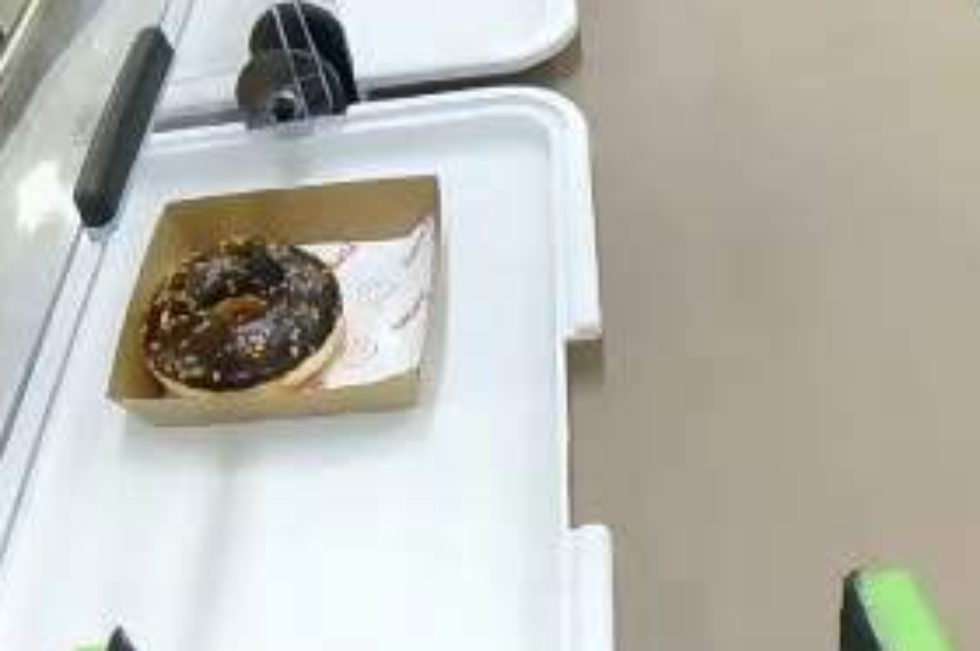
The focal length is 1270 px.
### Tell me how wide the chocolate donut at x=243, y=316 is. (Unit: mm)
92

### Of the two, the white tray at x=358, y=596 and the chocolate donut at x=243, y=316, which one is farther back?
chocolate donut

